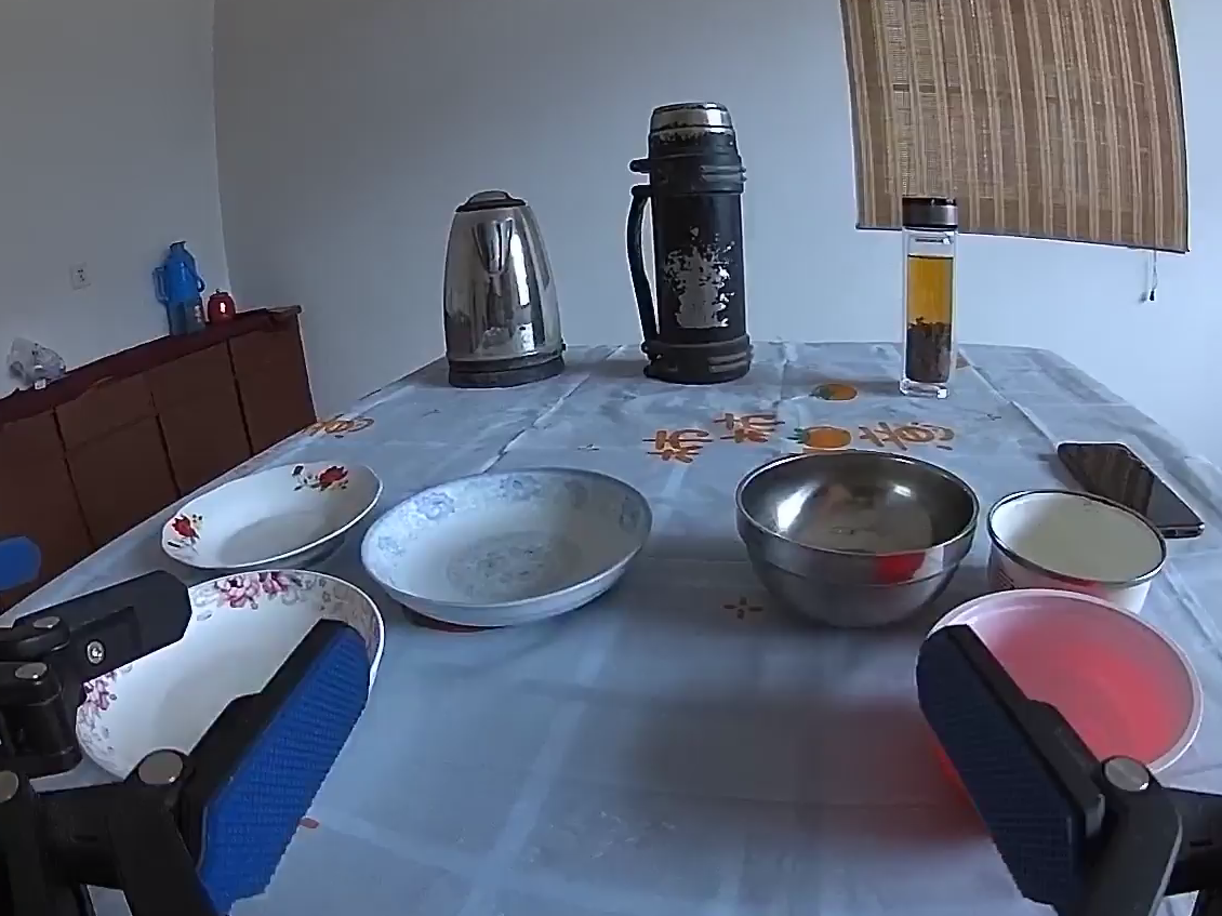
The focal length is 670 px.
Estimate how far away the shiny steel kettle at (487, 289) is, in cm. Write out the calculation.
Actual span ~ 14.6 cm
Edges: (443, 292), (553, 285)
Apparent span = sqrt((553 - 443)**2 + (292 - 285)**2) = 110 px
Distance = focal length * actual span / apparent span = 670 * 14.6 / 110 = 88.9 cm
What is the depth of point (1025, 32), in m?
1.527
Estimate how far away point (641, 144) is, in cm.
192.1
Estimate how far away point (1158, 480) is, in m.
0.417
